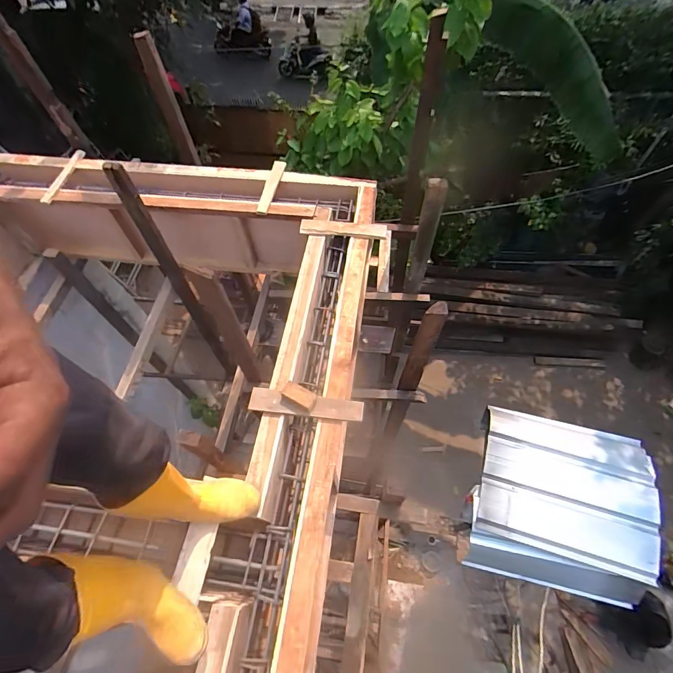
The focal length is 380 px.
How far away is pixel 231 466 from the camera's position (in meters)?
1.345

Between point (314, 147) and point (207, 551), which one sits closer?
point (207, 551)

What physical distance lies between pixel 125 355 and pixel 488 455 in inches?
89.09

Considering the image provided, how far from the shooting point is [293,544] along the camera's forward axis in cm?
99.1

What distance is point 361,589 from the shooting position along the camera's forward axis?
4.075 ft

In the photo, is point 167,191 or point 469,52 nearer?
point 167,191

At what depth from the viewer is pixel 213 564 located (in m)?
1.009

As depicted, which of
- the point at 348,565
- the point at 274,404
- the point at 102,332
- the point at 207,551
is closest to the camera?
the point at 207,551

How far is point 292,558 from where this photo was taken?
96.1 cm

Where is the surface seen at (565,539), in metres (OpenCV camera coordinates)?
(1.277, 1.129, 2.126)

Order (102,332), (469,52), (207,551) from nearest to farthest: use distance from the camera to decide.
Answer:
(207,551)
(469,52)
(102,332)

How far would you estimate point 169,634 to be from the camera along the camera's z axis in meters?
0.815

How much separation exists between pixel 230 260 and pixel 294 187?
18.78 inches

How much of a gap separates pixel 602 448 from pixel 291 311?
2.118 metres

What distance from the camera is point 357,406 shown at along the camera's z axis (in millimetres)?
1151

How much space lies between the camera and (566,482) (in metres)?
2.246

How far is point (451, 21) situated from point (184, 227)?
152.3 cm

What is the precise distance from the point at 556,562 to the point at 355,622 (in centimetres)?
153.2

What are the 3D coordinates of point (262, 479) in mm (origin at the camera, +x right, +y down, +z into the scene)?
(-206, 400, 1069)

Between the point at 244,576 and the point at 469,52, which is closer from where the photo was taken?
the point at 244,576

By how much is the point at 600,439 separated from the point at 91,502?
2.672 metres

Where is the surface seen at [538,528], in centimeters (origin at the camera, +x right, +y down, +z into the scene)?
(113.9, 108.5, 215.7)

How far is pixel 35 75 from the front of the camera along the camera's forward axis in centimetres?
164.2
